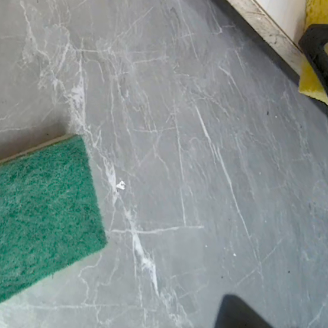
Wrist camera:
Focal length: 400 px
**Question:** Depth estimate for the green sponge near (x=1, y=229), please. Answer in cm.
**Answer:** Roughly 20.8 centimeters.

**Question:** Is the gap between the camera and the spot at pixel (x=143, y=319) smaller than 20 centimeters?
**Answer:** no

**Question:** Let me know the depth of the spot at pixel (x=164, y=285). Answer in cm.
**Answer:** Somewhere near 32.4 centimeters.

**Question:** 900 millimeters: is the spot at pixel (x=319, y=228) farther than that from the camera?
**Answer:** no

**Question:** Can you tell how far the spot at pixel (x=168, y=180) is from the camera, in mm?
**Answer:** Around 318 millimeters.

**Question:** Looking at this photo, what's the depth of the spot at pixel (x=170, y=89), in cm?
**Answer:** It's roughly 31.1 centimeters from the lens.

